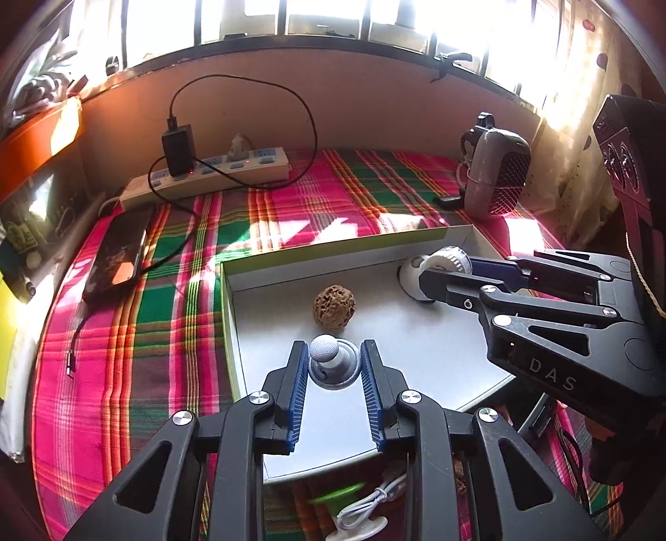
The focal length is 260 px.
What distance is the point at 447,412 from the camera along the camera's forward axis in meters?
0.072

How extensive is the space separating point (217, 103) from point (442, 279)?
16.80 inches

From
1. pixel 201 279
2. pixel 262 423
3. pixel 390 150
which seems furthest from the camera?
pixel 390 150

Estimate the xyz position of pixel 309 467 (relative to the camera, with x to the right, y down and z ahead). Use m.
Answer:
(-0.014, 0.107, 0.121)

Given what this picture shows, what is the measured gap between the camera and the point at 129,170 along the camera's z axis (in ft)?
1.080

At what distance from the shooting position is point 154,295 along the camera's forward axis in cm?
19.0

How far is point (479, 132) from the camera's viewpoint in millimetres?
249

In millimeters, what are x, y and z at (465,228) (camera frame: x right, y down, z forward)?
(136, -56, 234)

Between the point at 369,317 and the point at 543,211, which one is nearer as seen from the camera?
the point at 369,317

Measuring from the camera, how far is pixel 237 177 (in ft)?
1.004

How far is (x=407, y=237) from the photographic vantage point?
0.219m

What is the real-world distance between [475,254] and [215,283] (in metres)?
0.253

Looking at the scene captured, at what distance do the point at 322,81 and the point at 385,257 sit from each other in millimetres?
339

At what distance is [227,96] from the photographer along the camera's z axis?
1.024ft

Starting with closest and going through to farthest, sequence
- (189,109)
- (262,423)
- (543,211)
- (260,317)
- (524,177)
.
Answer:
(262,423), (260,317), (524,177), (189,109), (543,211)

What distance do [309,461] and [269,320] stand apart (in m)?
0.103

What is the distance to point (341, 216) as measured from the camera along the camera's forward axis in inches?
11.14

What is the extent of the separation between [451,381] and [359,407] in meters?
0.071

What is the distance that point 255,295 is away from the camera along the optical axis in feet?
0.649

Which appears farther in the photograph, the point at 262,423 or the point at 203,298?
the point at 203,298

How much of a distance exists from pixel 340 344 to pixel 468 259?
0.094m

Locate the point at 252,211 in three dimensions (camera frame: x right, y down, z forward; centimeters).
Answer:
(-9.2, -8.1, 27.6)
